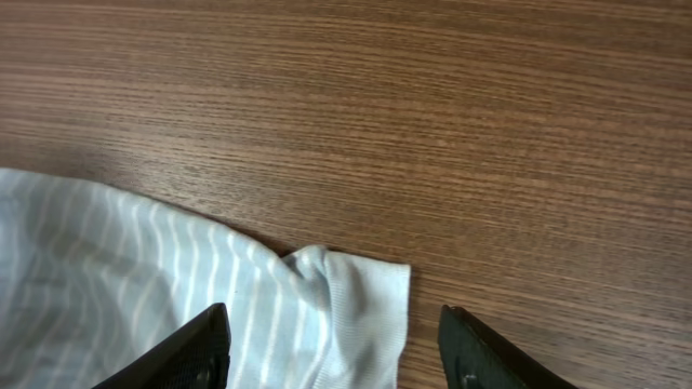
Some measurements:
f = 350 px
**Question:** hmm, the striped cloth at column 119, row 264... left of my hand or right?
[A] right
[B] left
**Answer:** B

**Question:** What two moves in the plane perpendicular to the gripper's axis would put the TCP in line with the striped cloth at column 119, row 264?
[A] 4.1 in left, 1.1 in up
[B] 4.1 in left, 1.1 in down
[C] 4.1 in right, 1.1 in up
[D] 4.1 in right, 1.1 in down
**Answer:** B

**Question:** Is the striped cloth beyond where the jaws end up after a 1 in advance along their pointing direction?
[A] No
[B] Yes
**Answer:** B

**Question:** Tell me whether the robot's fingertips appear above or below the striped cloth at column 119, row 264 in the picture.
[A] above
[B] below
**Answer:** B

